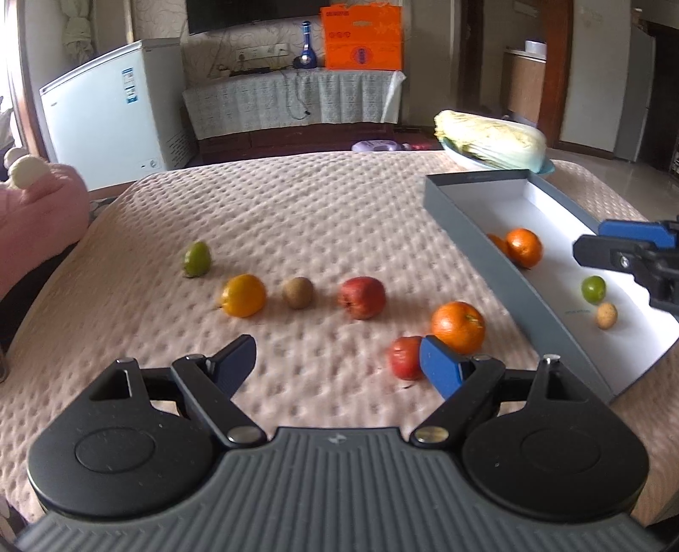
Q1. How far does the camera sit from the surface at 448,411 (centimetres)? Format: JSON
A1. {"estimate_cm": 6.7}

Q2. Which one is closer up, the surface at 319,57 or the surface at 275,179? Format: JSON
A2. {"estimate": "surface at 275,179"}

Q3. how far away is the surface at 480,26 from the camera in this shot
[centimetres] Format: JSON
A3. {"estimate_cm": 239.8}

